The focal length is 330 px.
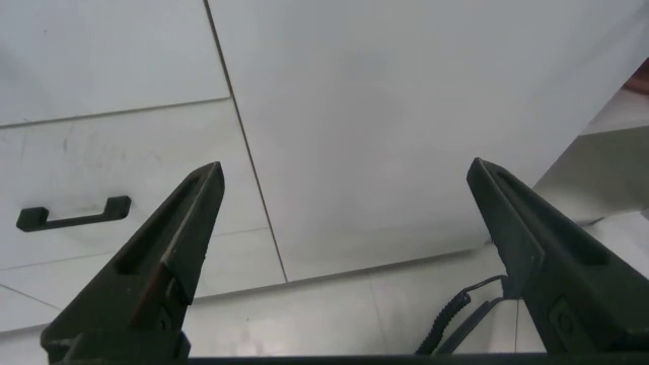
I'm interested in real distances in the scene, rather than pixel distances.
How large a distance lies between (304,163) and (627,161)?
0.76m

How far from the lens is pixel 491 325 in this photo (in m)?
0.66

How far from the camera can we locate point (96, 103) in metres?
0.23

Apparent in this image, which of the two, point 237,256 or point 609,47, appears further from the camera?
point 237,256

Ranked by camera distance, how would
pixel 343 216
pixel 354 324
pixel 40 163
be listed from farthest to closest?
pixel 354 324 → pixel 343 216 → pixel 40 163

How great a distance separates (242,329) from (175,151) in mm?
485

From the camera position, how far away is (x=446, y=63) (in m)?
0.26

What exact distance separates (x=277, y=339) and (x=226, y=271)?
0.22 m

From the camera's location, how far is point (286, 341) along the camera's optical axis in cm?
64.0

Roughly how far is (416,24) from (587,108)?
10.15 inches

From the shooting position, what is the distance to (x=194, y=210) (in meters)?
0.10

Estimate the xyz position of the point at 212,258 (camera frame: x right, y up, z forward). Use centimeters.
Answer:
(-15.3, -9.9, 46.5)

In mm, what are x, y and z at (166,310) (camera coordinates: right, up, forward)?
(-37, -30, 80)

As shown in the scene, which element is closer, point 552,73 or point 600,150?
point 552,73

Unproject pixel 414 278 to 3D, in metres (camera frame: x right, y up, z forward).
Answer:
(0.201, -0.196, 0.712)

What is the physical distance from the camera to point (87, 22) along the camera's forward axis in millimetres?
185

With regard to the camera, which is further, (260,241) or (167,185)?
(260,241)

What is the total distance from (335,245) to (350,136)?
24.2cm

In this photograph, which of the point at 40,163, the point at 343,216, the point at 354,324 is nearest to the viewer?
the point at 40,163

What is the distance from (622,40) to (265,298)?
660mm

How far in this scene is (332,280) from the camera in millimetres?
710

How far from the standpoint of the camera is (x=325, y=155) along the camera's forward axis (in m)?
0.32

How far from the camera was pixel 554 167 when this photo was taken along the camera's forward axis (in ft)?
2.34
